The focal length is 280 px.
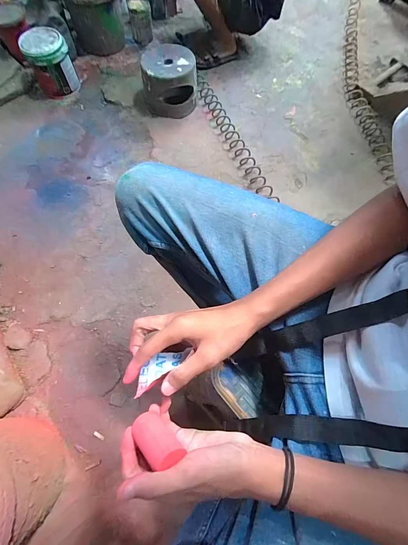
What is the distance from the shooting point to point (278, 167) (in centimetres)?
121.2

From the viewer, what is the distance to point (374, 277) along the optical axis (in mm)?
317

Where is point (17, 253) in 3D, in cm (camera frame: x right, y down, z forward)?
(-69.2, -6.9, 105.5)

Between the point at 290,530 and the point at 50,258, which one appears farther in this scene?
the point at 50,258

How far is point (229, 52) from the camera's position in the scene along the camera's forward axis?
152.4cm

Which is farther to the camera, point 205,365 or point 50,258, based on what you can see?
point 50,258

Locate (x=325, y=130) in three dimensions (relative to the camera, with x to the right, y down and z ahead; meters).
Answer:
(0.563, -0.657, 1.319)

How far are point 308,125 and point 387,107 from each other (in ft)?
1.222

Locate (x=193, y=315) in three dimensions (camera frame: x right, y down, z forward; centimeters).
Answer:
(-1.1, 4.5, 29.7)

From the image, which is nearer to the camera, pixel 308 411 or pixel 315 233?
pixel 308 411

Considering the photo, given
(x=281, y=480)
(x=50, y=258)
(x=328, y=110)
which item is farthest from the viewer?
(x=328, y=110)

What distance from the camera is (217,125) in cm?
129.9

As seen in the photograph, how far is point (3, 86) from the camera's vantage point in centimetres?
139.3

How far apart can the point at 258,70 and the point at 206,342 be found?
65.25 inches

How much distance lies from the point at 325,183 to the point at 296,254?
1.009 m

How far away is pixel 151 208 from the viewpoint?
0.383 m

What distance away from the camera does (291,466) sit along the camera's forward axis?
251 mm

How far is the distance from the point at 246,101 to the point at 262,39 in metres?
0.493

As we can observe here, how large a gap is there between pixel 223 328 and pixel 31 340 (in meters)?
0.887

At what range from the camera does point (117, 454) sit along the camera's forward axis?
32.83 inches

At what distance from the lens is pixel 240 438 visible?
0.281m

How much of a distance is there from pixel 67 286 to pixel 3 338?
0.246m

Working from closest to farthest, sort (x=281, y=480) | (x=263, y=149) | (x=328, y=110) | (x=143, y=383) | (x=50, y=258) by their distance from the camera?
(x=281, y=480) < (x=143, y=383) < (x=50, y=258) < (x=263, y=149) < (x=328, y=110)
